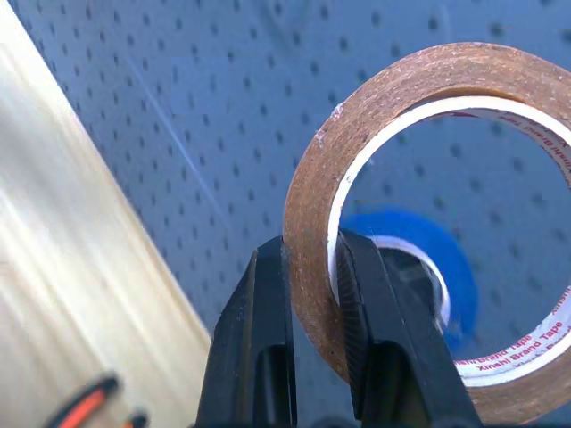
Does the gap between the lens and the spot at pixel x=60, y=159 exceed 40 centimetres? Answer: nope
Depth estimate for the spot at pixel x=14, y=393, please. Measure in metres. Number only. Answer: 0.227
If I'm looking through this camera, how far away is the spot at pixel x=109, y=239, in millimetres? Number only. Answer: 317
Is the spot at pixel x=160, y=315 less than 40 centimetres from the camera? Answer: yep
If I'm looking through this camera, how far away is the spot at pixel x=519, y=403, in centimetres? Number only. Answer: 9.2
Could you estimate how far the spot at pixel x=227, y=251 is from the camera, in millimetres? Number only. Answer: 303
